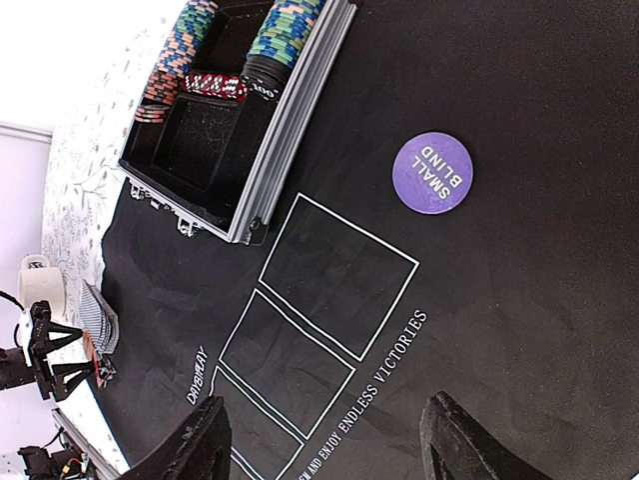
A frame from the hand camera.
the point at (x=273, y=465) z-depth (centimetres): 23.0
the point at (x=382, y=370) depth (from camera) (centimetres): 19.1
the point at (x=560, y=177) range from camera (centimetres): 14.4
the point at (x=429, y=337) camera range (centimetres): 17.8
